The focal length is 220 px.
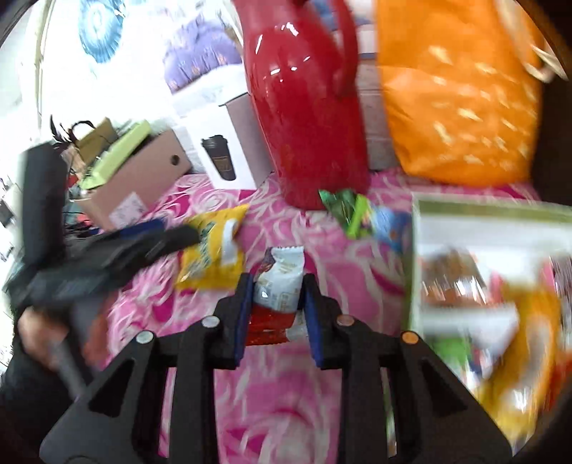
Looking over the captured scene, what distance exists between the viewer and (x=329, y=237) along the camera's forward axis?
237 mm

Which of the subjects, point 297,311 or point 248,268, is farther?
point 248,268

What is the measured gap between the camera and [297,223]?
0.877ft

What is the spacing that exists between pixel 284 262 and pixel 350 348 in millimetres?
67

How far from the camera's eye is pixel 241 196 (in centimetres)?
34.0

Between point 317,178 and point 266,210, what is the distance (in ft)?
0.274

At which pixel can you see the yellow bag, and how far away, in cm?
(211,250), 23.8 cm

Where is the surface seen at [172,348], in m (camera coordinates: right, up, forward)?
(-0.040, -0.048, 0.068)

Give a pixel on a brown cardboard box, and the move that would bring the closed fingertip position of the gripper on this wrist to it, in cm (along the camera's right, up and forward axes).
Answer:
[143,175], offset (-29.1, 14.4, 28.2)

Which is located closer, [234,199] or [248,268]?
[248,268]

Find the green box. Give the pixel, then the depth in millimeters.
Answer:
(429, 207), 148 millimeters

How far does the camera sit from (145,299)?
25.6 centimetres

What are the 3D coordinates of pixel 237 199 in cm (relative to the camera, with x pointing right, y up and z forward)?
(-5.9, 3.8, 33.7)

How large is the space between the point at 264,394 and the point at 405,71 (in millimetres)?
314

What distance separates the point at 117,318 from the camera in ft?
0.815

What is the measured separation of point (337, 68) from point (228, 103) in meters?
0.157

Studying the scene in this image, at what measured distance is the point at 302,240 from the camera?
245mm

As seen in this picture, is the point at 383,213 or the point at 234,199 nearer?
the point at 383,213

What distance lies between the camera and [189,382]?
0.048m

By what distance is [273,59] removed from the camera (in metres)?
0.180
